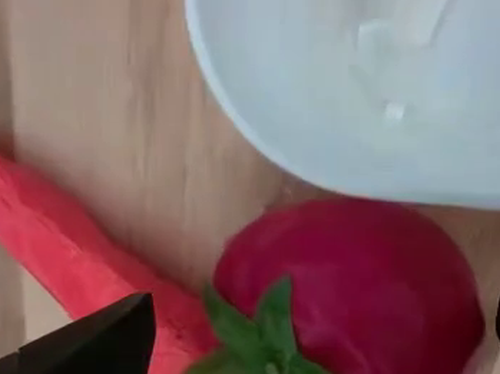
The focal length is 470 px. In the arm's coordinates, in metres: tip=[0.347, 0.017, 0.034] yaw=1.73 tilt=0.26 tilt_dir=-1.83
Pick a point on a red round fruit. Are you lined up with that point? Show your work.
Red round fruit: at (344, 351)
Going straight down, the gripper lands at: (326, 316)
Gap right in the picture ≈ 0.006 m
Gap up in the picture ≈ 0.002 m
Picture right, in the arm's axes = (cos(yaw), sin(yaw)) = (cos(1.73), sin(1.73)) = (-0.159, 0.987)
Picture up, in the arm's axes = (-sin(yaw), cos(yaw)) = (-0.987, -0.159)
Move = gap right · picture right + gap up · picture up = 0.006 · (-0.159, 0.987) + 0.002 · (-0.987, -0.159) = (-0.003, 0.006) m
Target = tip + move = (0.347, 0.017) + (-0.003, 0.006) = (0.344, 0.023) m
Length of the move = √((-0.003)² + 0.006²) = 0.007 m
Lined up (within 0.02 m)? 0.007 < 0.02, so yes
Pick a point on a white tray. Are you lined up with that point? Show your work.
White tray: at (466, 88)
Going straight down, the gripper lands at: (326, 316)
Gap right in the picture ≈ 0.032 m
Gap up in the picture ≈ 0.054 m
Picture right, in the arm's axes = (cos(yaw), sin(yaw)) = (cos(1.73), sin(1.73)) = (-0.159, 0.987)
Picture up, in the arm's axes = (-sin(yaw), cos(yaw)) = (-0.987, -0.159)
Move = gap right · picture right + gap up · picture up = 0.032 · (-0.159, 0.987) + 0.054 · (-0.987, -0.159) = (-0.058, 0.023) m
Target = tip + move = (0.347, 0.017) + (-0.058, 0.023) = (0.289, 0.040) m
Length of the move = √((-0.058)² + 0.023²) = 0.062 m
Lined up (within 0.02 m)? 0.062 ≥ 0.02, so no
